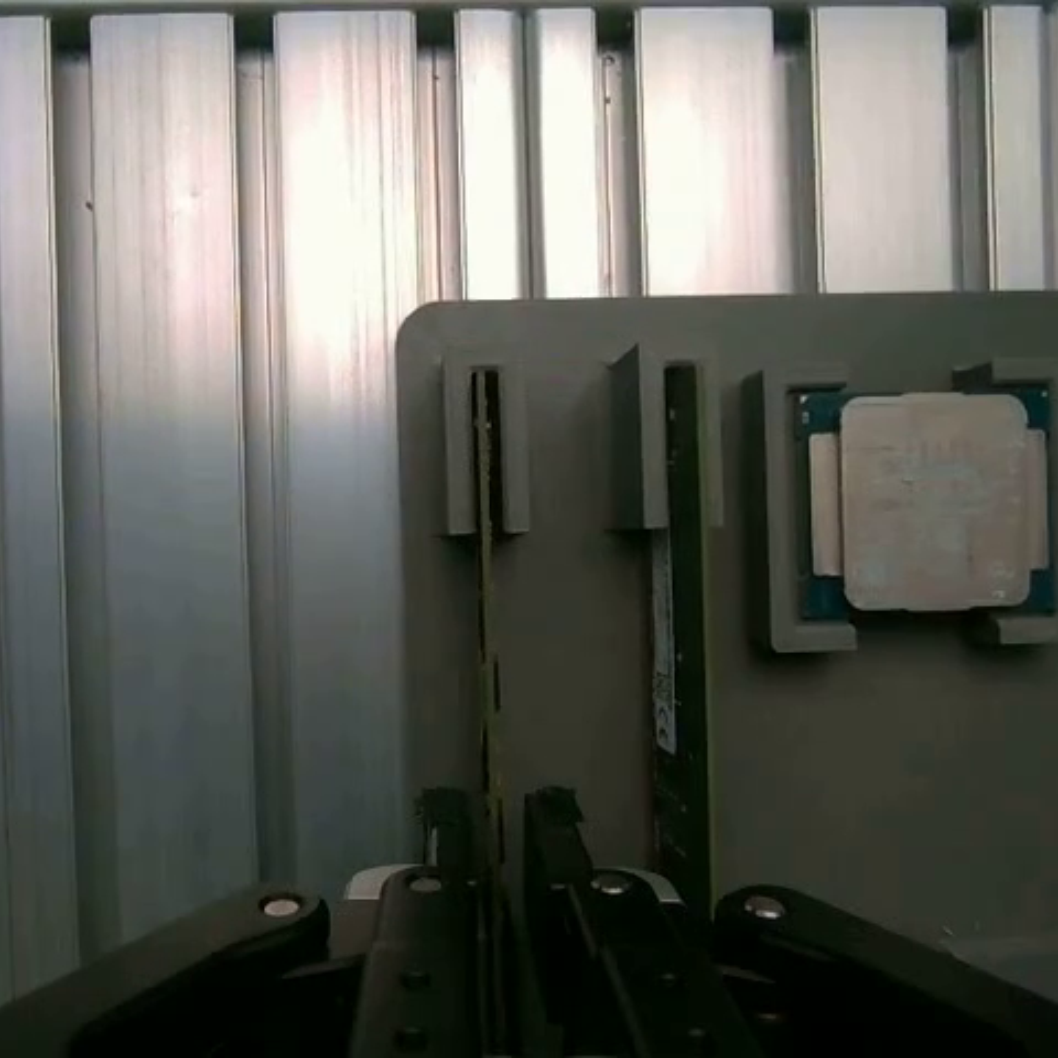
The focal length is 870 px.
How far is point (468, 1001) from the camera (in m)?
0.080
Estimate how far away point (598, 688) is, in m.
0.182
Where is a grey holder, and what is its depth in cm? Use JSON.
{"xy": [904, 752], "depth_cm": 18.4}
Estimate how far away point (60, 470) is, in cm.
18.7
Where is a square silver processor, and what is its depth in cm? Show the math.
Pixel: (933, 503)
Edge pixels: (941, 393), (941, 611)
Size in the image = 611 − 393 = 218 px
Real size ≈ 4.3 cm
Distance from the camera = focal length × real size ÷ size in the image = 870 × 4.3 ÷ 218 = 17.2 cm
